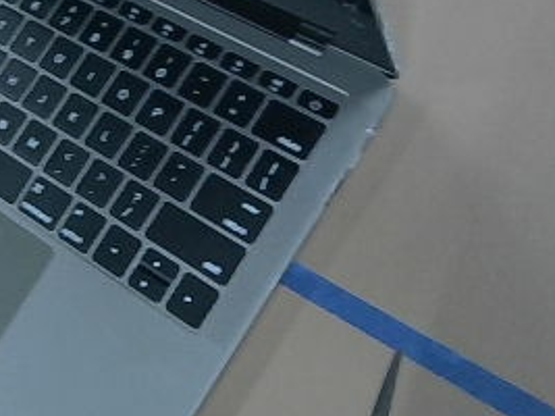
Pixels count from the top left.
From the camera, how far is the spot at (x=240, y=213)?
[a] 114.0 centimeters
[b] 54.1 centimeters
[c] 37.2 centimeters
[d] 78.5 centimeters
[c] 37.2 centimeters
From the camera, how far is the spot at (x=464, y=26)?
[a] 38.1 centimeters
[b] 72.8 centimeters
[a] 38.1 centimeters
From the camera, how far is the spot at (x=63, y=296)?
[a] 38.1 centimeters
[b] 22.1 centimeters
[a] 38.1 centimeters
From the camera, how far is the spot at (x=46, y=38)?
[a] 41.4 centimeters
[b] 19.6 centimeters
[a] 41.4 centimeters
